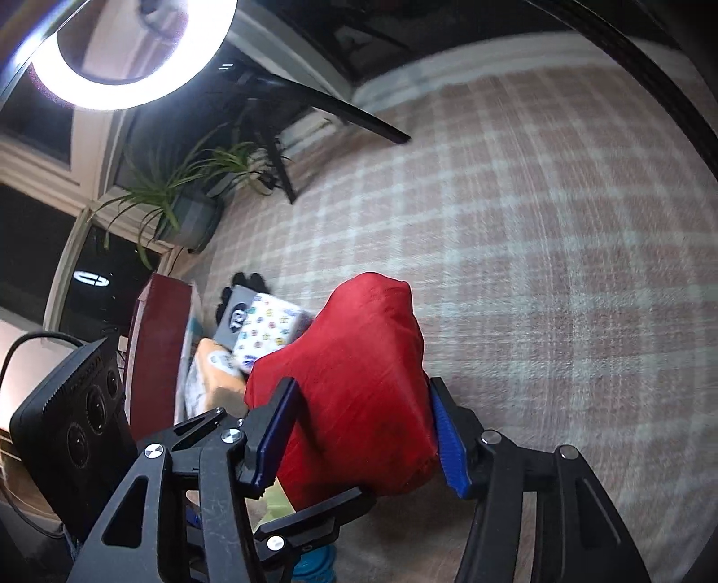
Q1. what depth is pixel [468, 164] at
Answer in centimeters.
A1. 21.1 centimeters.

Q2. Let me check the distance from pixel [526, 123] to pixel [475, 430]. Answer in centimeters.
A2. Looks like 27.1 centimeters.

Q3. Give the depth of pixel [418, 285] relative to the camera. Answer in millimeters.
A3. The camera is 209 millimeters from pixel [418, 285].

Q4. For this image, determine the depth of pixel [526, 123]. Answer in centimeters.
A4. I'd estimate 18.2 centimeters.

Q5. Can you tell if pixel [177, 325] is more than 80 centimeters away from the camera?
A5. No

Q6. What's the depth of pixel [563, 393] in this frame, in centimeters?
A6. About 12.8 centimeters from the camera.

